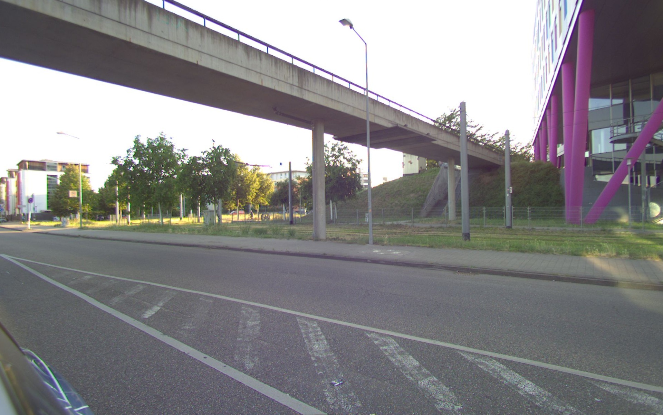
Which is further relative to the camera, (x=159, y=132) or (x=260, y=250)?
(x=159, y=132)

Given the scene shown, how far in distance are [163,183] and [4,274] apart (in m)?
22.4

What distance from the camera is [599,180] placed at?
30460mm

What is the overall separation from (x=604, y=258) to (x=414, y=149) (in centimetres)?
1796

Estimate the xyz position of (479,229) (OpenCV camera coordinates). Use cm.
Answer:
(1001, 146, 2247)

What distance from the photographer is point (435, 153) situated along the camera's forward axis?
2869 cm

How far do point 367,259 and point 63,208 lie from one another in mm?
66384

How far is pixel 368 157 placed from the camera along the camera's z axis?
14312 millimetres

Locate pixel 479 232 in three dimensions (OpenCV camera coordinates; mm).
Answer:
(9634, 1608, 21689)

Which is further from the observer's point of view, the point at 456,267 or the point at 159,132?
the point at 159,132

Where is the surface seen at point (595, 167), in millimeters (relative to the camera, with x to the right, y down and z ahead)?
(24026, -3394, 30743)

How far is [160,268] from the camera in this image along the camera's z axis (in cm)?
949

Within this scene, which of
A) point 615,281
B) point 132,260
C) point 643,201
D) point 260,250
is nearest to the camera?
point 615,281

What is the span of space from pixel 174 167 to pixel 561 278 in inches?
1055

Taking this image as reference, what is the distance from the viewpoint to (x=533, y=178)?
33696mm

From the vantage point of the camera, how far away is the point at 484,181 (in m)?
37.1

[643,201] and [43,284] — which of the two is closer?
[43,284]

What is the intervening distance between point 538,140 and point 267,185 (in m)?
43.3

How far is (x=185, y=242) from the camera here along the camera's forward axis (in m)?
17.4

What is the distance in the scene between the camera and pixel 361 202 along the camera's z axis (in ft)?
146

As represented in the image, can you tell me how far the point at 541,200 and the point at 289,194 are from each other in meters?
25.4

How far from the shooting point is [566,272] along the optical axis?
312 inches

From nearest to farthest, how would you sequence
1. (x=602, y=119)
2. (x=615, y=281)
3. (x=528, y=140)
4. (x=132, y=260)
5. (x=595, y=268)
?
(x=615, y=281), (x=595, y=268), (x=132, y=260), (x=602, y=119), (x=528, y=140)
